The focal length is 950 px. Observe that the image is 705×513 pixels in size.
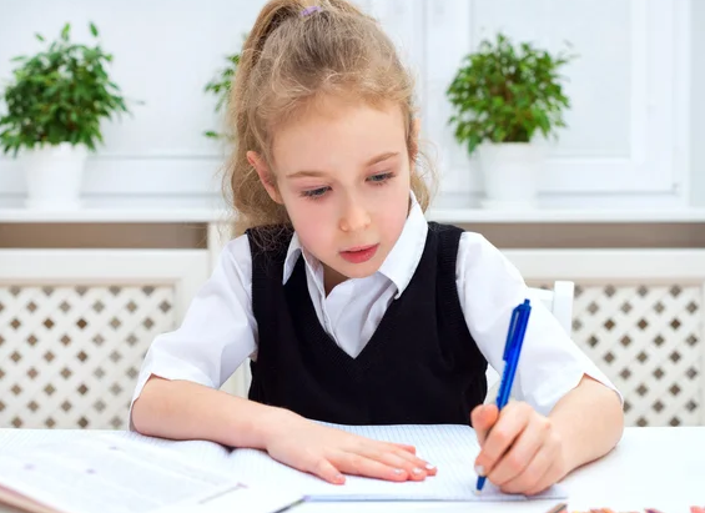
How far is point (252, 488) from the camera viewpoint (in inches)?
25.4

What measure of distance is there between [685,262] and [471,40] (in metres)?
0.73

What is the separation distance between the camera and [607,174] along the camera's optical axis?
7.67ft

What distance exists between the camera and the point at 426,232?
1164mm

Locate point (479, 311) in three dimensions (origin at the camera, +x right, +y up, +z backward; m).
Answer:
(0.15, -0.06, -1.09)

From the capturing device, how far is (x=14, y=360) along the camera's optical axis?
7.25 ft

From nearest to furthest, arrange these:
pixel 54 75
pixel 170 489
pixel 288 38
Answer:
pixel 170 489 → pixel 288 38 → pixel 54 75

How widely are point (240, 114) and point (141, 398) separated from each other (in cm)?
39

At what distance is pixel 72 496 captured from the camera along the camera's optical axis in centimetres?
60

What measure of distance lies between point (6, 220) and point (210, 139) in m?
0.51

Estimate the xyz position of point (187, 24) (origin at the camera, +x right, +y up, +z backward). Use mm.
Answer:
(-399, 562, -2307)

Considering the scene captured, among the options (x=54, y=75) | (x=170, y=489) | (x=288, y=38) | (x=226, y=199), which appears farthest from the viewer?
(x=54, y=75)

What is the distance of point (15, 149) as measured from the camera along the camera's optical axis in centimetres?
215

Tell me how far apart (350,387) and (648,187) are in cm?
145

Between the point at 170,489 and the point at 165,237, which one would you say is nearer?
the point at 170,489

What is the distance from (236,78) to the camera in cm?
121

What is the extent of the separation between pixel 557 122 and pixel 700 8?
0.49 m

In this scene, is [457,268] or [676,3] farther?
[676,3]

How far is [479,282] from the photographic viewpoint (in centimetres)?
110

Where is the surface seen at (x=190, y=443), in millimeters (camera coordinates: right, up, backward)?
(-150, -173, -881)

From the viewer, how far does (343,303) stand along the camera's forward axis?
115 cm

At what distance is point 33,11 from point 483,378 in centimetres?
160

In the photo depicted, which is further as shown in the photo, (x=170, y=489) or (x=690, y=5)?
(x=690, y=5)
